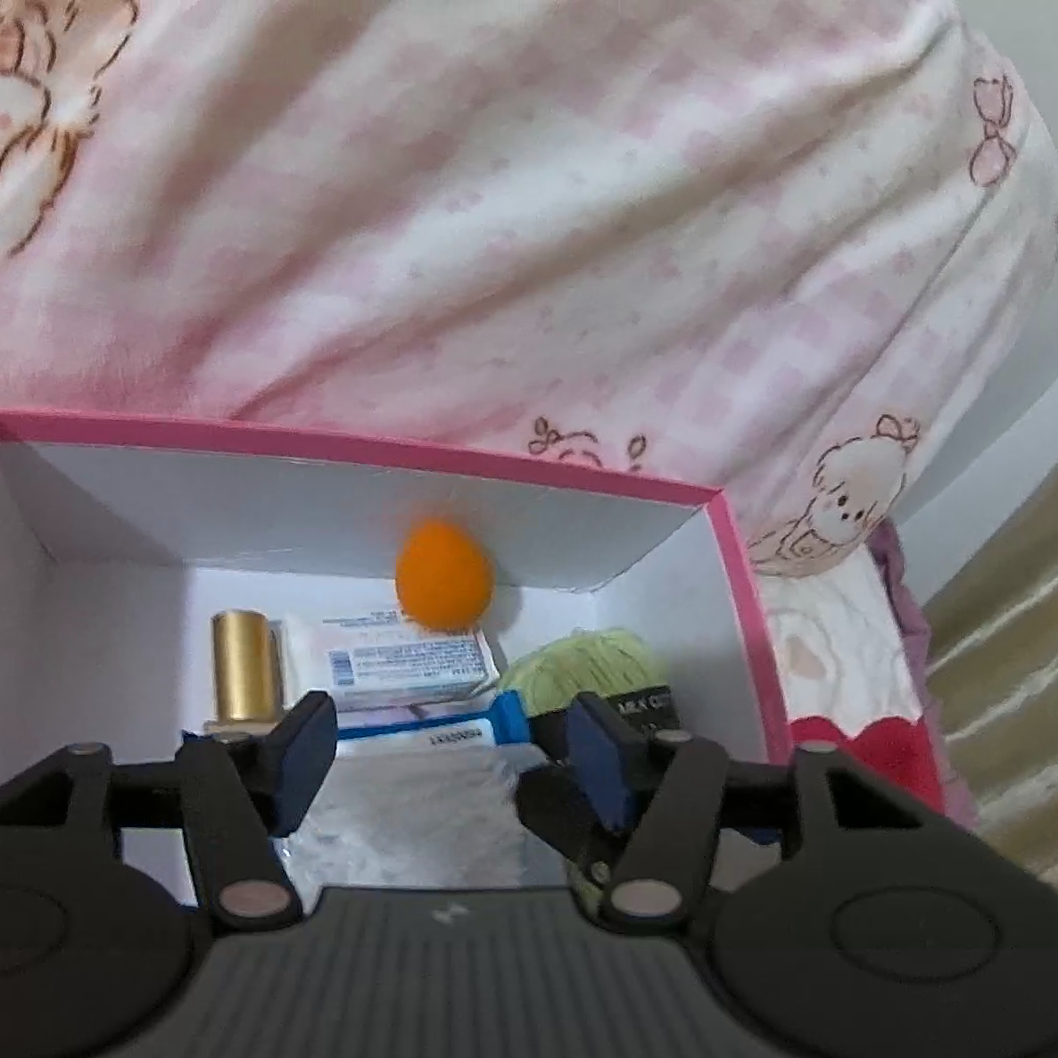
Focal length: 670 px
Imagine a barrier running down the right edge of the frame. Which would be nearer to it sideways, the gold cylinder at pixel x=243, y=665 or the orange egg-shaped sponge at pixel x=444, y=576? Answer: the orange egg-shaped sponge
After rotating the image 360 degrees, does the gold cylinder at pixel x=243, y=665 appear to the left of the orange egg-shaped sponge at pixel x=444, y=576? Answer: yes
